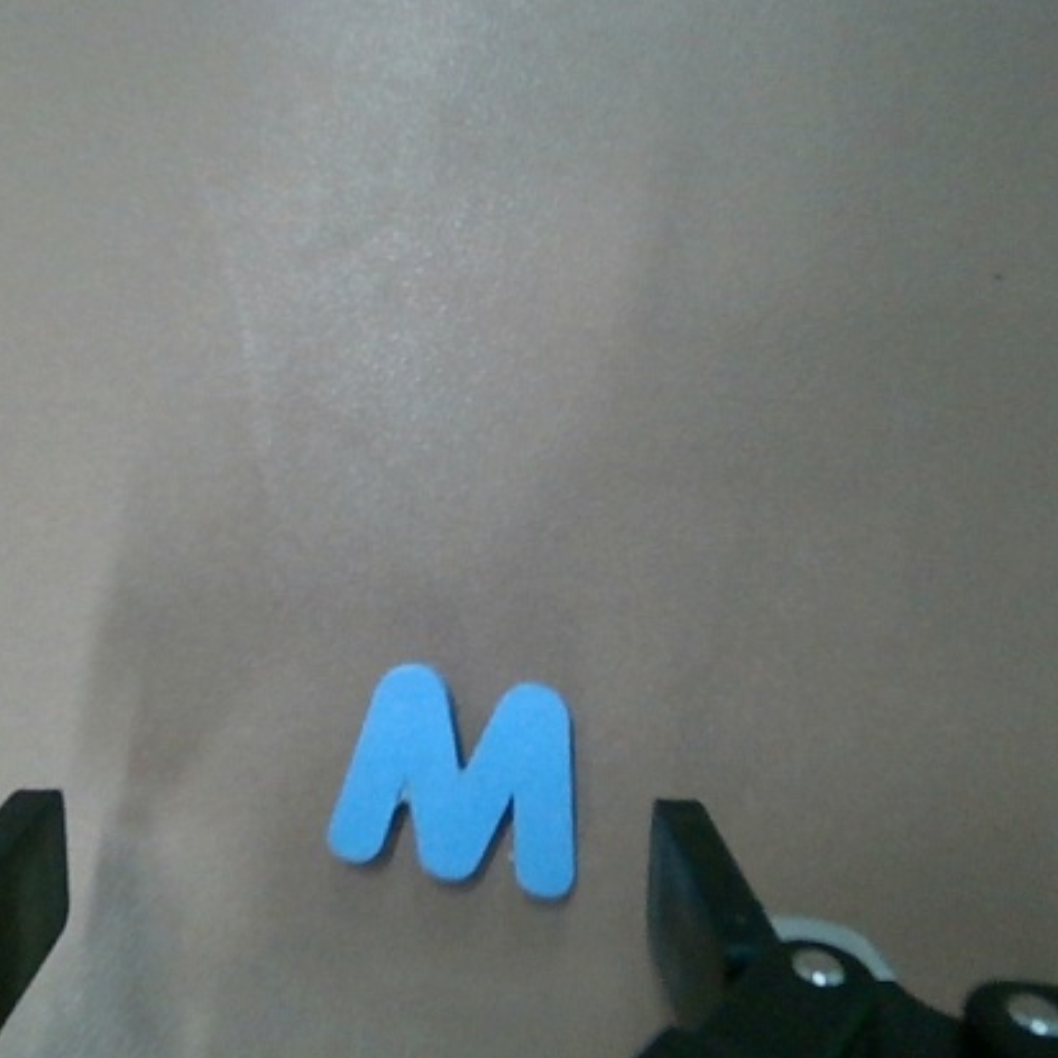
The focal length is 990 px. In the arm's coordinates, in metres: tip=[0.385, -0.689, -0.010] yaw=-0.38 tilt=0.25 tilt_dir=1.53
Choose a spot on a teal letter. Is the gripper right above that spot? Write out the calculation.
Teal letter: at (405, 762)
Where the gripper would land: (359, 848)
Gap right in the picture ≈ 0.009 m
Gap up in the picture ≈ 0.015 m
Picture right, in the arm's axes = (cos(yaw), sin(yaw)) = (cos(-0.38), sin(-0.38)) = (0.929, -0.371)
Picture up, in the arm's axes = (-sin(yaw), cos(yaw)) = (0.371, 0.929)
Move = gap right × picture right + gap up × picture up = 0.009 × (0.929, -0.371) + 0.015 × (0.371, 0.929) = (0.014, 0.011) m
New position = tip + move = (0.385, -0.689) + (0.014, 0.011) = (0.399, -0.678) m
Distance to move = √(0.014² + 0.011²) = 0.018 m
Lined up (within 0.02 m)? 0.018 < 0.02, so yes
